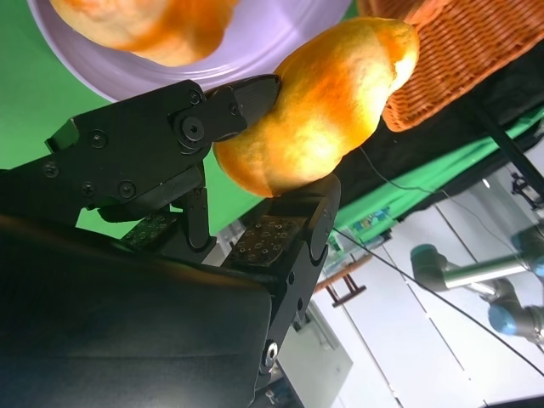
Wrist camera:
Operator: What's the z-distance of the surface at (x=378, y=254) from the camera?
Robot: Approximately 172.9 centimeters.
